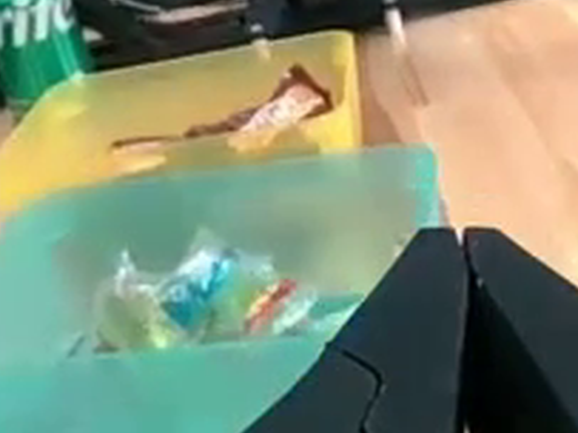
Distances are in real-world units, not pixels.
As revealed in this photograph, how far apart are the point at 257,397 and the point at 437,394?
0.798ft

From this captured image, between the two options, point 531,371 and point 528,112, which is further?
point 528,112

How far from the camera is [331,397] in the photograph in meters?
0.067

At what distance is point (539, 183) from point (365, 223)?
0.388 ft

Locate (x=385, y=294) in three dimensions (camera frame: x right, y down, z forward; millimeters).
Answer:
(9, 7, 85)

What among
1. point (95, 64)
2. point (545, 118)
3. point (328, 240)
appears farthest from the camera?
point (95, 64)

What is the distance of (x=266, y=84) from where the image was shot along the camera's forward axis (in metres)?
0.550

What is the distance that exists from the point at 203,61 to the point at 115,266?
0.166 meters

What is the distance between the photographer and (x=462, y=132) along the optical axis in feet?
1.755

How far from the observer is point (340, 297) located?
1.362ft

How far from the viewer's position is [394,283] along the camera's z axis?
3.44 inches

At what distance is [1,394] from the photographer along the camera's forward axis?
32.7 centimetres

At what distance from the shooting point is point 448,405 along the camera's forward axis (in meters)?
0.066

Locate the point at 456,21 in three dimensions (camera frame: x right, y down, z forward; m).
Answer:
(0.133, -0.154, 0.706)

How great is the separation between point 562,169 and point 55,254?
254 mm

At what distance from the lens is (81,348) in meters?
0.407

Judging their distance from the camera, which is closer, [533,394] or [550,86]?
[533,394]
